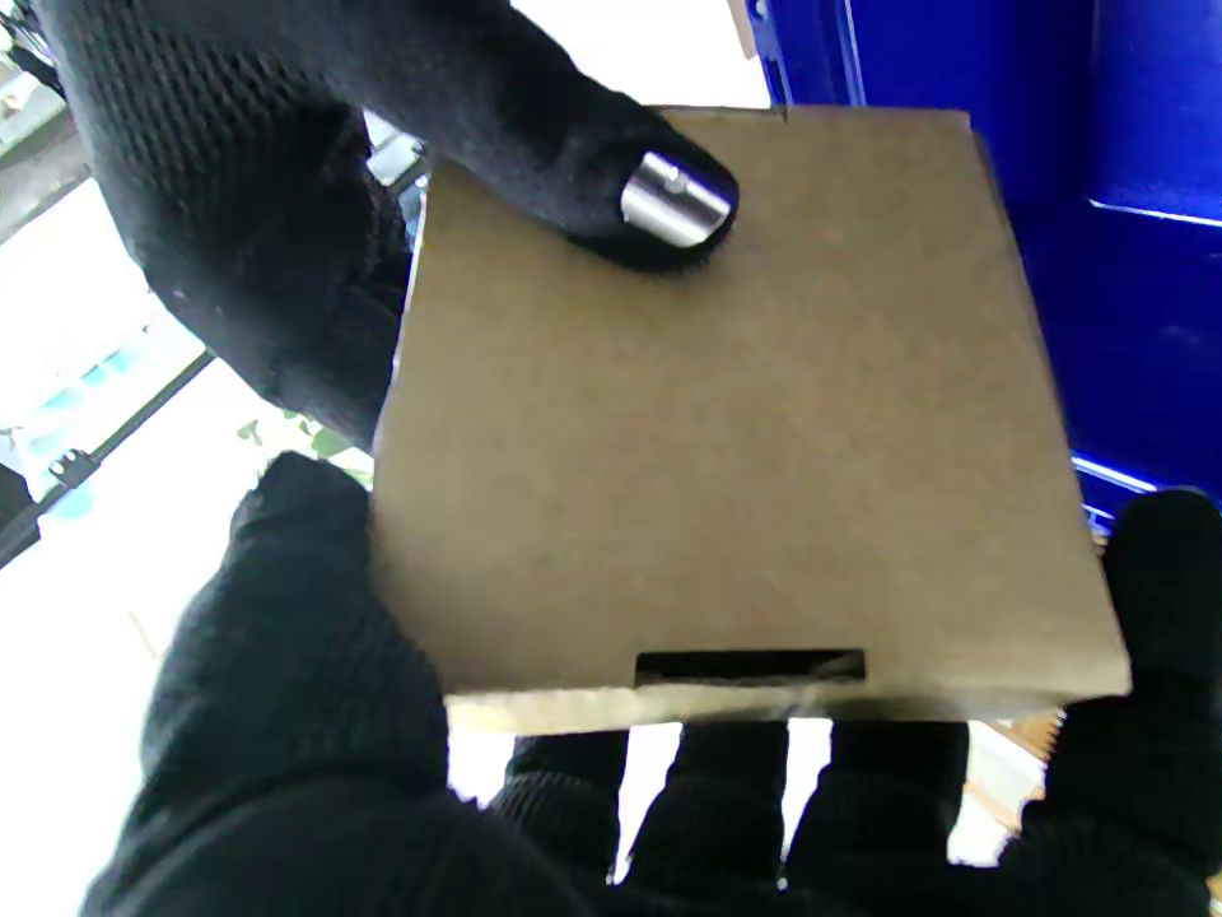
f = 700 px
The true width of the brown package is 9 cm.
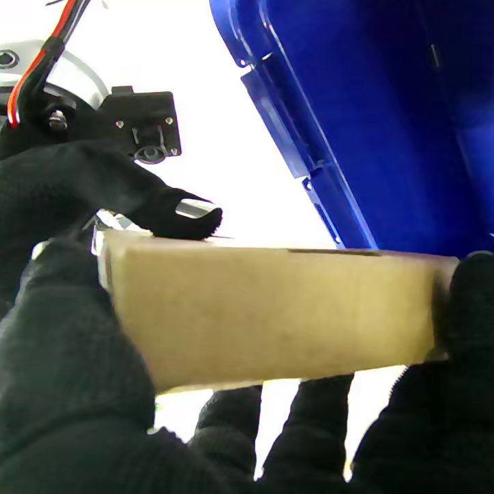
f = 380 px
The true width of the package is 3 cm.
